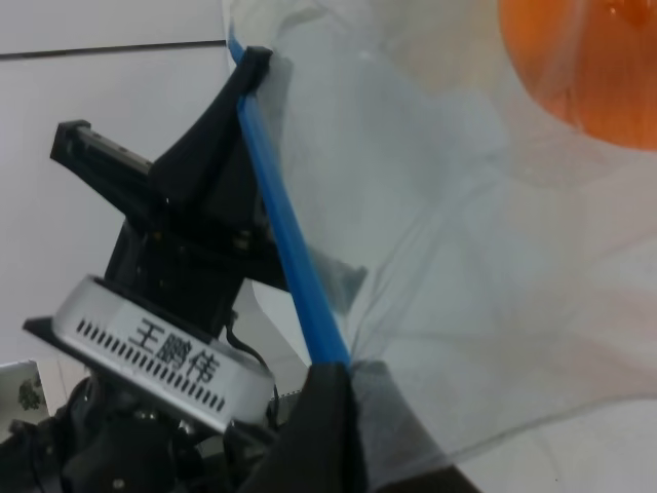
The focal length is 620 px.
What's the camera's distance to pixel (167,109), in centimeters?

80.3cm

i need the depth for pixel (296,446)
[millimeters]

87mm

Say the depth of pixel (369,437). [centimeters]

9.0cm

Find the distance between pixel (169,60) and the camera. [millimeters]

784mm

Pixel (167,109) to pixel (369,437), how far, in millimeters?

772mm

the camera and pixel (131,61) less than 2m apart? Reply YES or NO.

YES

